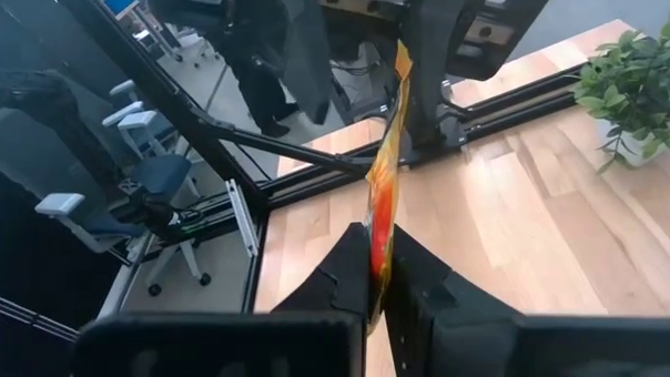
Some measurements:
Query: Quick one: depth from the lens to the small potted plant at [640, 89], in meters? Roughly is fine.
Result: 0.40 m
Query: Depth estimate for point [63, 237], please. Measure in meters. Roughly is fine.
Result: 2.11 m
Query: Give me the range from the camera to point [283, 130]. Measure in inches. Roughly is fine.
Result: 101 in
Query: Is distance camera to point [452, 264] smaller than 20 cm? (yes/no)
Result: no
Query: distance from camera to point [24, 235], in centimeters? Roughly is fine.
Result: 193 cm
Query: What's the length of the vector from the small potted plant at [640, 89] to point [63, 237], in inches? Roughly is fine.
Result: 103 in
